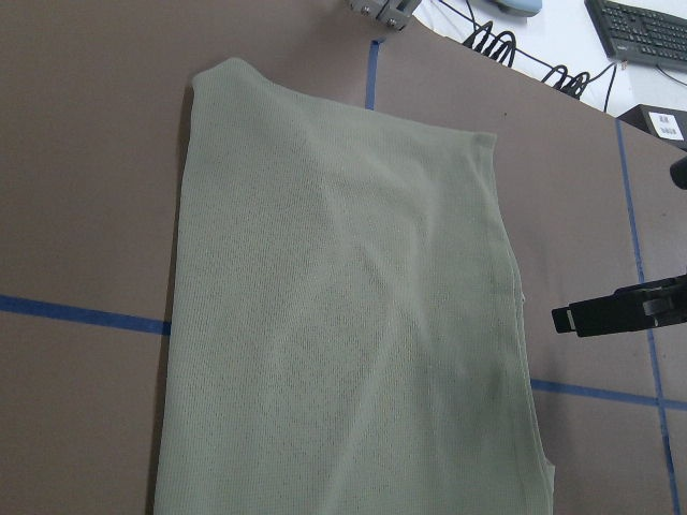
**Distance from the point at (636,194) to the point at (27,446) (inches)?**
28.7

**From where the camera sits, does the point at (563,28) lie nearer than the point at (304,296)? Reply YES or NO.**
NO

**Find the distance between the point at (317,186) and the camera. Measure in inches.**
17.7

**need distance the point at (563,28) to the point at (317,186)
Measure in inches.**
28.9

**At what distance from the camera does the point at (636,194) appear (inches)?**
26.7

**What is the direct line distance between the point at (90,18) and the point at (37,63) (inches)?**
2.5

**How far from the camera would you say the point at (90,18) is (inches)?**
15.8

